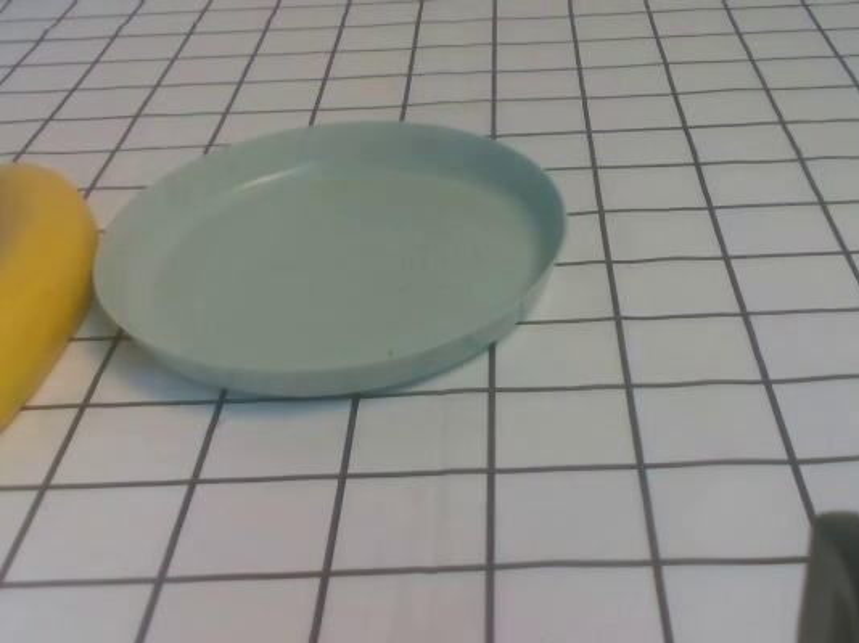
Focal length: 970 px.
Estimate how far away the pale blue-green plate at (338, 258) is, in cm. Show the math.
Actual span ≈ 19.1 cm
Edge pixels: (94, 268), (557, 250)
Span in the image = √((557 − 94)² + (268 − 250)²) = 463 px
Depth = focal length × actual span ÷ span in the image = 970 × 19.1 ÷ 463 = 40.0 cm
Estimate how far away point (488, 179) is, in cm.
47.0
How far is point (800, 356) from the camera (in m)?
0.369
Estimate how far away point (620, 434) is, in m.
0.341
